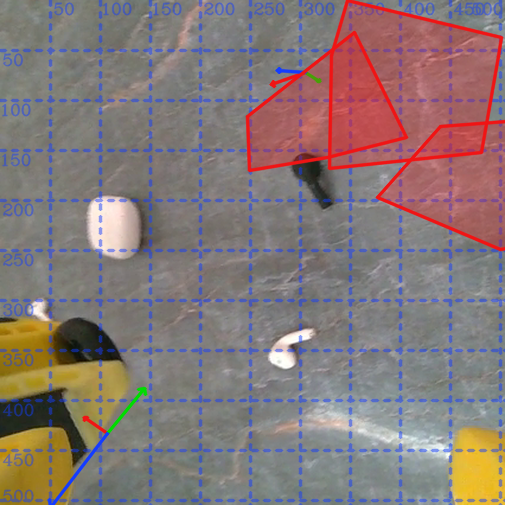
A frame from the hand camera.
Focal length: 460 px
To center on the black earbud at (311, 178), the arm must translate right.
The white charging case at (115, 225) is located 10.5 inches from the end effector's fingertips.
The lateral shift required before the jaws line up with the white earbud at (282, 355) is 0.5 inches to the right.
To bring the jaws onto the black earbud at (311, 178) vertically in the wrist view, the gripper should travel 0.4 inches up.
